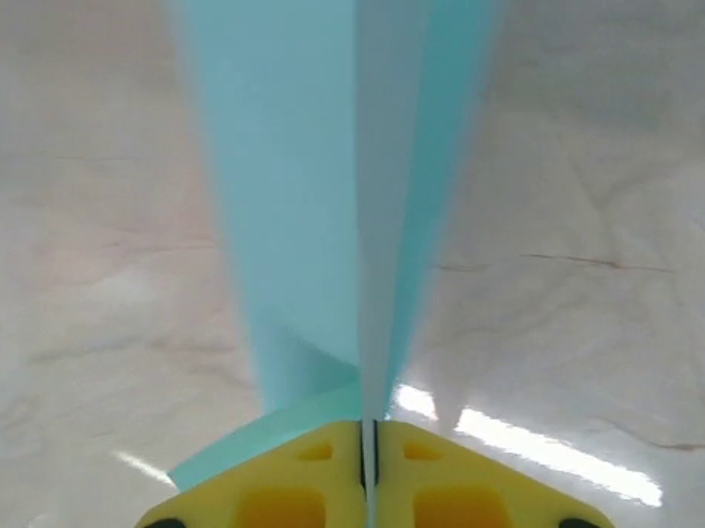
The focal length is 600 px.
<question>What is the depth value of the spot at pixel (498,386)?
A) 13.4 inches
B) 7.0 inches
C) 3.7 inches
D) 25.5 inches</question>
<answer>B) 7.0 inches</answer>
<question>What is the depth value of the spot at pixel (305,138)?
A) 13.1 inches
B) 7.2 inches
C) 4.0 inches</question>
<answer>B) 7.2 inches</answer>
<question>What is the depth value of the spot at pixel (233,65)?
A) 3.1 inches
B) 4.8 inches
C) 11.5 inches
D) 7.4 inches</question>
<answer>D) 7.4 inches</answer>
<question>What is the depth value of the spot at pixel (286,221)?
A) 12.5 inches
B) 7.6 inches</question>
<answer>B) 7.6 inches</answer>
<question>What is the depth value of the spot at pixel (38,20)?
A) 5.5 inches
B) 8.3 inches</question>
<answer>B) 8.3 inches</answer>
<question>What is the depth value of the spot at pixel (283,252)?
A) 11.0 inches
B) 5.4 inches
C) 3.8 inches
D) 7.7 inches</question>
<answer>D) 7.7 inches</answer>
